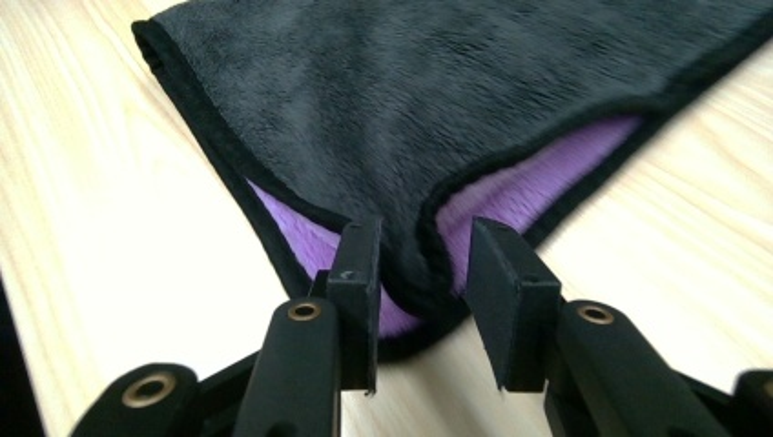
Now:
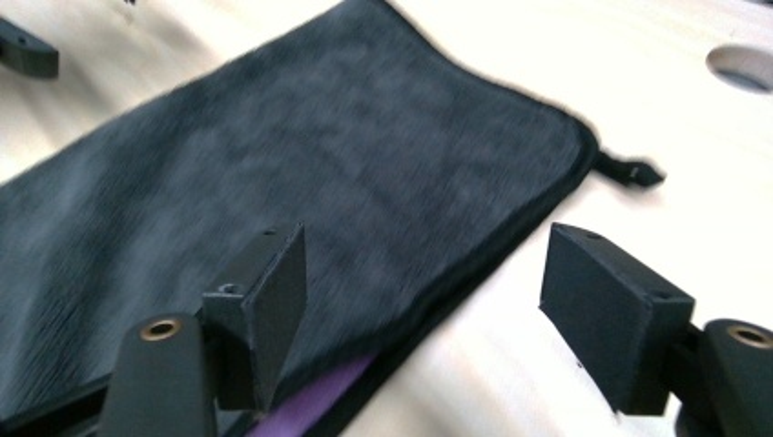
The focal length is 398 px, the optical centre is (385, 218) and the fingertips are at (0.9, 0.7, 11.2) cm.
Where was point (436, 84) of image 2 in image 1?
out of view
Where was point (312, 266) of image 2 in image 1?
[557, 54]
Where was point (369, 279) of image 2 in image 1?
[623, 61]
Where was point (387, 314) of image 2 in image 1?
[645, 88]
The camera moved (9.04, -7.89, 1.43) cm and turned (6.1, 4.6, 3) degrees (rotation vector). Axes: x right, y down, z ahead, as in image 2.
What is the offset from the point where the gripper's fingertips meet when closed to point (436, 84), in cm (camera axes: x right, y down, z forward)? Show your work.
Same point in image 1: out of view, so can't triangulate
Estimated depth ~ 23.7 cm
Right of the camera = (x - centre x) * depth / focal length = (436 - 385) * 23.7 / 398 = 3.0 cm
Down from the camera = (y - centre y) * depth / focal length = (84 - 218) * 23.7 / 398 = -8.0 cm
Offset = (right, down, depth) - fingertips = (3.0, -8.0, 23.7) - (0.9, 0.7, 11.2) = (2.1, -8.7, 12.5) cm
If I closed now, would that point be between the fingertips? no
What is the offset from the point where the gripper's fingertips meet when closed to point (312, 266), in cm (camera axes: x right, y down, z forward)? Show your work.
Same point in image 1: (557, 54)
Lens distortion: small
With the camera's turn undone = (557, 54) rotated by (-6.1, -4.6, -3) degrees = (508, 98)
Parallax in x = 508 - 312 = 196 px
Pixels from centre = 508 - 385 = 123 px
Depth = (focal length * move right - pixels from centre * move ahead) / parallax = (398 * 9.04 - 123 * 1.43) / 196 = (3597.92 - 175.89) / 196 = 3422.03 / 196 = 17.5 cm
Right of the camera = (x - centre x) * depth / focal length = (312 - 385) * 17.5 / 398 = -3.2 cm
Down from the camera = (y - centre y) * depth / focal length = (266 - 218) * 17.5 / 398 = 2.1 cm
Offset = (right, down, depth) - fingertips = (-3.2, 2.1, 17.5) - (0.9, 0.7, 11.2) = (-4.1, 1.4, 6.3) cm
If I closed now, would that point be between the fingertips? no
